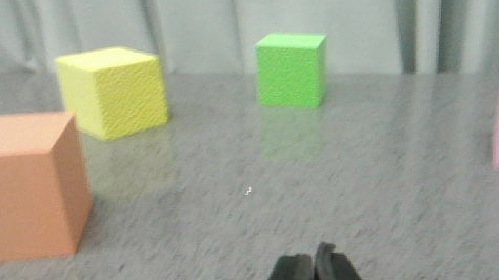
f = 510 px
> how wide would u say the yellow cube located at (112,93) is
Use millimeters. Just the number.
87
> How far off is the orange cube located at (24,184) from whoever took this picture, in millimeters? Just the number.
256
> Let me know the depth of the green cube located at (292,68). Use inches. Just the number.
19.4
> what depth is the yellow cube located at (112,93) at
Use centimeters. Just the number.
42.0
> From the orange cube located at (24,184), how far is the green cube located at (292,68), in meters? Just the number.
0.286
